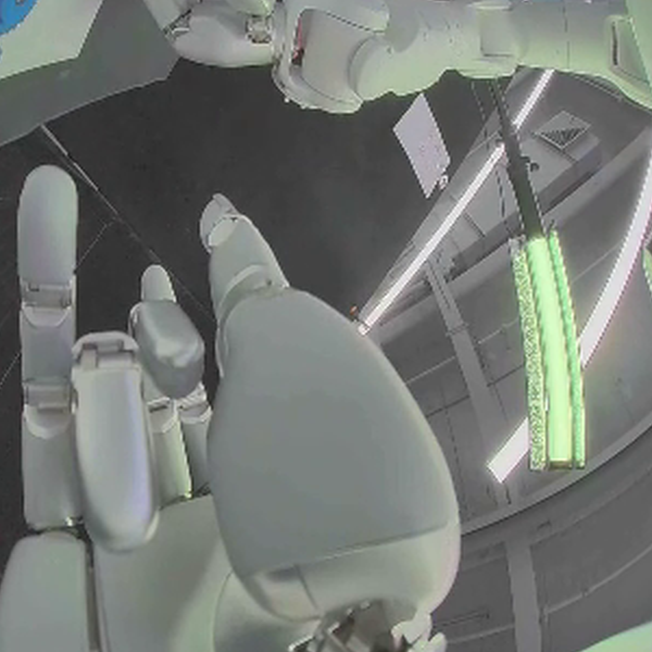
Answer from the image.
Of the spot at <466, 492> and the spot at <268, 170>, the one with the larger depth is the spot at <466, 492>.
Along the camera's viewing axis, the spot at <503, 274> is 2.9 m out.
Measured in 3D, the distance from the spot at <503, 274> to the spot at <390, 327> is 1.3 m.
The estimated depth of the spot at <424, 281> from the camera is 3.1 m.
